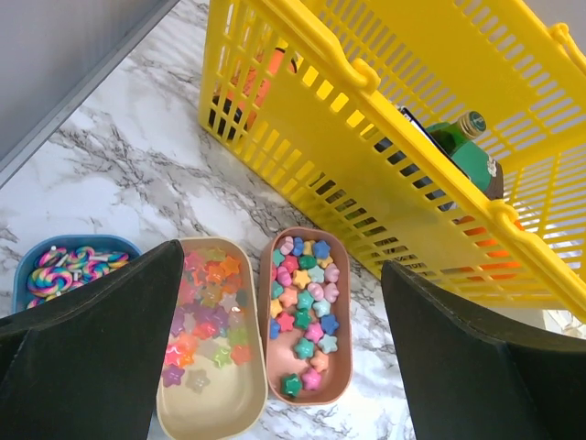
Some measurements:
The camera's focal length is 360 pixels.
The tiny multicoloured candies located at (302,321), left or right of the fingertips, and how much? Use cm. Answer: right: 1.5 centimeters
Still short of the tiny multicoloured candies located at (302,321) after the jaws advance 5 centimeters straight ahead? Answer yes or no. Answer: yes
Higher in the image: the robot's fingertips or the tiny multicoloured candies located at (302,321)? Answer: the robot's fingertips
